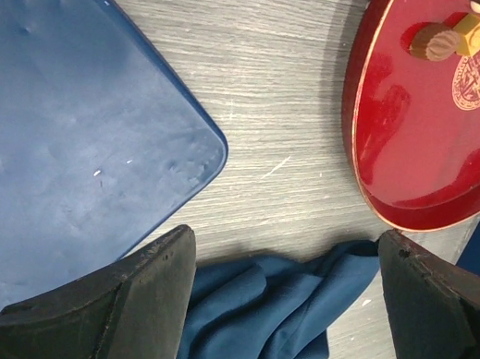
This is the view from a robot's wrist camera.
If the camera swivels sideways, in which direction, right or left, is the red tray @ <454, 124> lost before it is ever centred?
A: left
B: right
A
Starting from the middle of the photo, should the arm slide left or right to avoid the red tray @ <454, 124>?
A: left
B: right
A
